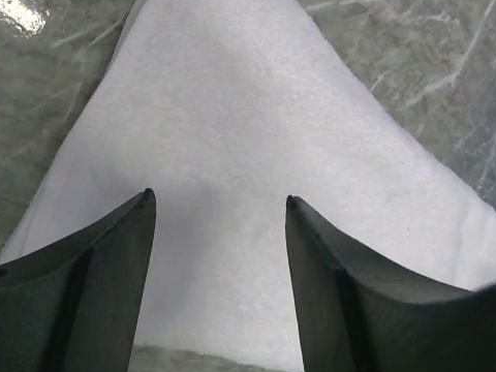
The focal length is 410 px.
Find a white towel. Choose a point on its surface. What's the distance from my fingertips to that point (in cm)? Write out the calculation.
Where the fingertips would meet: pixel (219, 203), depth: about 14.9 cm
White towel: pixel (226, 109), depth: about 20.2 cm
Ahead = object depth - fingertip depth = 20.2 - 14.9 = 5.3 cm
Right of the fingertips: about 0.2 cm
Down from the fingertips: about -4.1 cm
Straight-line distance = sqrt(ahead^2 + right^2 + down^2) = sqrt(5.3^2 + 0.2^2 + (-4.1)^2) = 6.7 cm
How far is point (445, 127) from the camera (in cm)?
35.7
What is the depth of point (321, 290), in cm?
8.8
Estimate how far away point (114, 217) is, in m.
0.117
